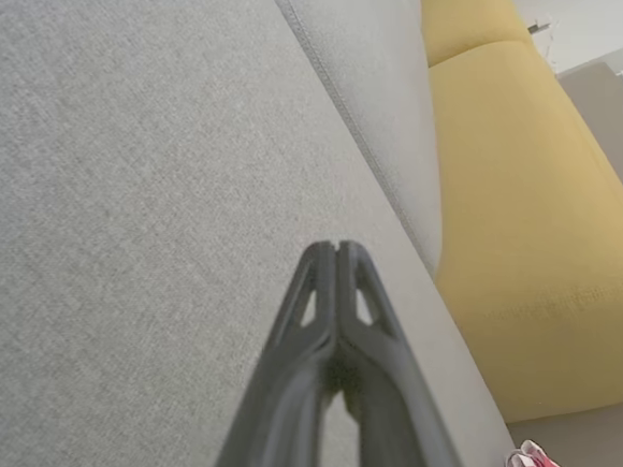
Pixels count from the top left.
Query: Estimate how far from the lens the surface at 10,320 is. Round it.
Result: 0.16 meters
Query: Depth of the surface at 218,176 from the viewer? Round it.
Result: 0.26 meters
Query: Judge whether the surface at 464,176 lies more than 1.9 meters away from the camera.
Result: No
